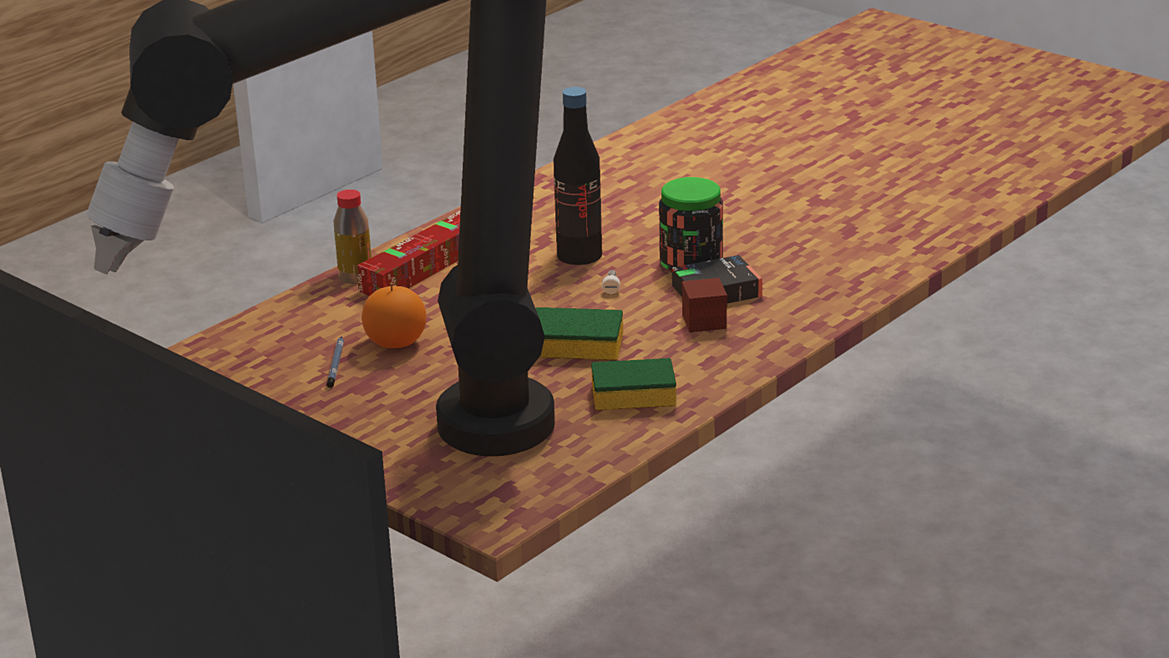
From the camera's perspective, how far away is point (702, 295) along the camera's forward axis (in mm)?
2564

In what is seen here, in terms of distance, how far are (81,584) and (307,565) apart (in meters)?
0.465

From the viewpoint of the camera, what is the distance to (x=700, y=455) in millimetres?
3956

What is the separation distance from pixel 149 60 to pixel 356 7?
8.44 inches

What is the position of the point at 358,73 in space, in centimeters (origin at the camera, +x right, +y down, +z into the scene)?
(-53.5, -60.4, 498.8)

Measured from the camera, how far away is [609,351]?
8.255ft

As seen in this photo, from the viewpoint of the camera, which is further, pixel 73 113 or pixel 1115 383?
pixel 73 113

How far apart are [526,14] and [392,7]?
0.442 feet

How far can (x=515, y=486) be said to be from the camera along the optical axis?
2.285m

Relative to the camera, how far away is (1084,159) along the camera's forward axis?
2999 mm

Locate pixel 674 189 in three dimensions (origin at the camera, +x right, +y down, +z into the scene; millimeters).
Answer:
(115, -178, 2690)

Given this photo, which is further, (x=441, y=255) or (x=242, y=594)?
(x=441, y=255)

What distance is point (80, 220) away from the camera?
16.205ft

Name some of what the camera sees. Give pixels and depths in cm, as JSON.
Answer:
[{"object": "bottle", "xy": [351, 235], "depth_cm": 268.6}, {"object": "sponge", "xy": [581, 332], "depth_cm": 251.8}]

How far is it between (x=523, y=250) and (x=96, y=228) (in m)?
0.448

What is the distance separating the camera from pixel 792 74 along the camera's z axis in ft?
10.863

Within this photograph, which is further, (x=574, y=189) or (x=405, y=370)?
(x=574, y=189)

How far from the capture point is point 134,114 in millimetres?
2149
